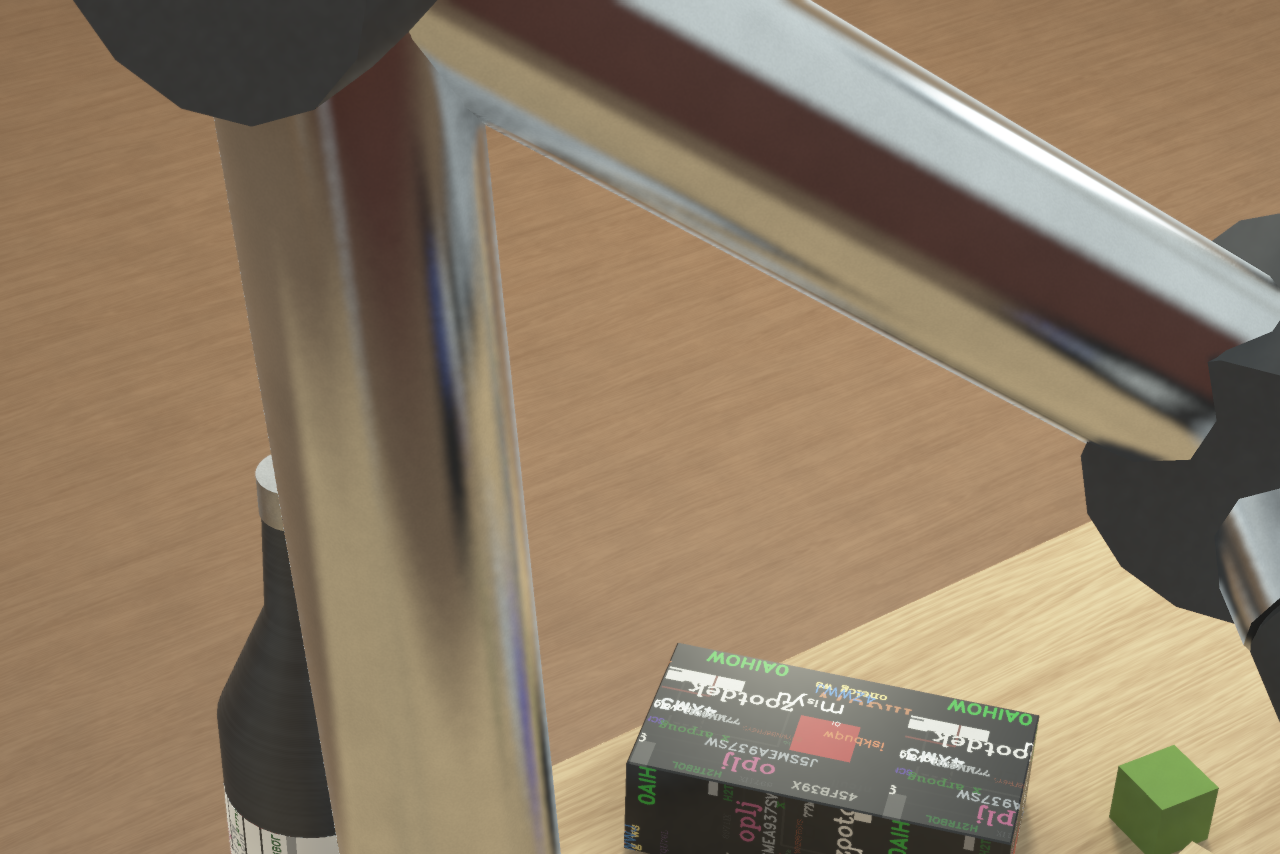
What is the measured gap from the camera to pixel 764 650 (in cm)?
221.7

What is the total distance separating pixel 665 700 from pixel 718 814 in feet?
0.21

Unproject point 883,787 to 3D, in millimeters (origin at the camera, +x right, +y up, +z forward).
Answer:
(113, -168, 1102)

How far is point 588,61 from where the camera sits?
24.01 inches

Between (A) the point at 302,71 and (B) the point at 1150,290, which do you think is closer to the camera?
(A) the point at 302,71

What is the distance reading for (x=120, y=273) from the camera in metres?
2.75

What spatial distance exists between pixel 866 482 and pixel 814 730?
1319 millimetres

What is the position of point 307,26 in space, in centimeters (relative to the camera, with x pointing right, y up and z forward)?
(-7.9, 9.6, 56.7)

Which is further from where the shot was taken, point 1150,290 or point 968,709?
point 968,709

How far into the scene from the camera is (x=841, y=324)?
8.832ft

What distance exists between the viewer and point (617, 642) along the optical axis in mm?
2222

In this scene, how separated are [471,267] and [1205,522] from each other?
247mm

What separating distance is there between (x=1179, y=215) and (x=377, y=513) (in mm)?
2383

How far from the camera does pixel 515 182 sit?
9.668ft

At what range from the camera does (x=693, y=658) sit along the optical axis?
1.18 m

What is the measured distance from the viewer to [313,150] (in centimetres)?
61.0

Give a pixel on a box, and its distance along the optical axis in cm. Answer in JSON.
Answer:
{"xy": [820, 765], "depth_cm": 111.4}

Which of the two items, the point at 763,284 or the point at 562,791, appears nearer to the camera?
the point at 562,791
